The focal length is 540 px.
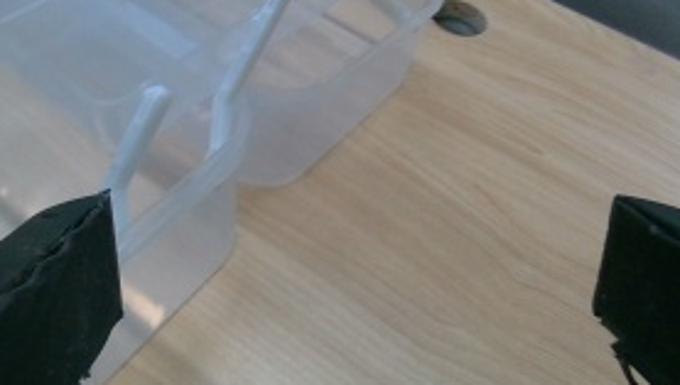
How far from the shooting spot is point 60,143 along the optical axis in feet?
1.090

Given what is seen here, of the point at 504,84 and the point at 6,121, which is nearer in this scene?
the point at 6,121

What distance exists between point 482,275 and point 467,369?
0.058 m

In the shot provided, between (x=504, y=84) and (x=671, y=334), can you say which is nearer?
(x=671, y=334)

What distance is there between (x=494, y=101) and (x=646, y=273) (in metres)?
0.343

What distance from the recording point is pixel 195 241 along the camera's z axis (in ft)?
0.974

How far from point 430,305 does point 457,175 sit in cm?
9.8

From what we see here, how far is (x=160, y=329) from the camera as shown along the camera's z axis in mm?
273

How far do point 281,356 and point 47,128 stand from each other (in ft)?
0.703

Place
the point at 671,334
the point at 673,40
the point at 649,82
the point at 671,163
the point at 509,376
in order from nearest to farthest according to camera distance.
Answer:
the point at 671,334 < the point at 509,376 < the point at 671,163 < the point at 649,82 < the point at 673,40

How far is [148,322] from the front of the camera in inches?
10.73

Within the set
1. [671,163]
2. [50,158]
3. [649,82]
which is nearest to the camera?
[50,158]

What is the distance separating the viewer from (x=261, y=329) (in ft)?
0.924

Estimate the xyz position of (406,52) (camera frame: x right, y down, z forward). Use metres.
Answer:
(0.045, -0.097, 0.370)

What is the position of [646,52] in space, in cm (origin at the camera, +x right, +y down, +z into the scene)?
(26.4, -12.1, 47.2)

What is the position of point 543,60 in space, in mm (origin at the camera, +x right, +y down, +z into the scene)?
(167, -109, 447)

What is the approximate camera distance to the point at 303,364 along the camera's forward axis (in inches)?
10.81

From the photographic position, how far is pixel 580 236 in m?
0.347

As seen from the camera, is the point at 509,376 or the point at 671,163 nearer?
the point at 509,376

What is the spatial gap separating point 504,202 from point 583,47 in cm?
19.8

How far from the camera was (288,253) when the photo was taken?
0.309m

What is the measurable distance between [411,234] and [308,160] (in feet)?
0.262

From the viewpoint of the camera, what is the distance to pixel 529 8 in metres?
0.489
